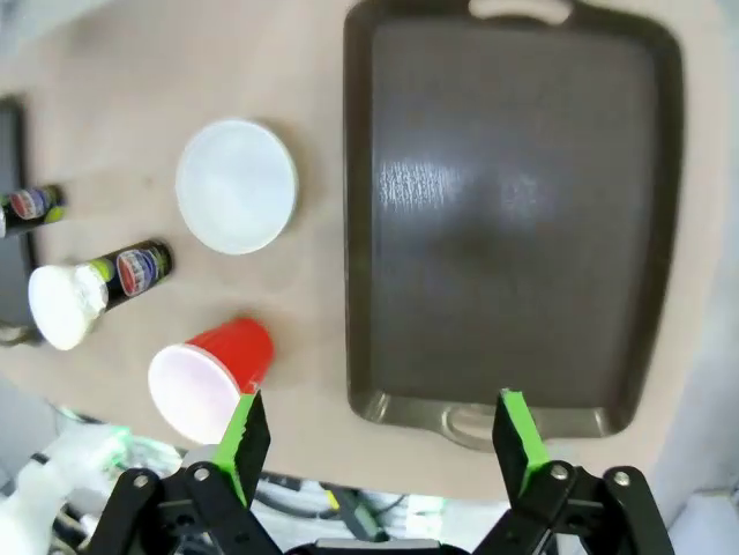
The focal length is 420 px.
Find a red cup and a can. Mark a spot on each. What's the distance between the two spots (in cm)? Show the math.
Red cup: pixel (239, 343), depth ≈ 37.6 cm
Can: pixel (29, 208), depth ≈ 36.9 cm
Difference in the image plane ≈ 31.7 cm
Depth difference = 37.6 - 36.9 = 0.7 cm
Straight-line distance = √(difference in the image plane² + depth difference²) = √(31.7² + 0.7²) = 31.7 cm
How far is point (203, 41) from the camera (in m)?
0.34
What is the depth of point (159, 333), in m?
0.46
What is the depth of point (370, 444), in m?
0.45
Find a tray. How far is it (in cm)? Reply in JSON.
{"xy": [514, 143], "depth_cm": 31.9}
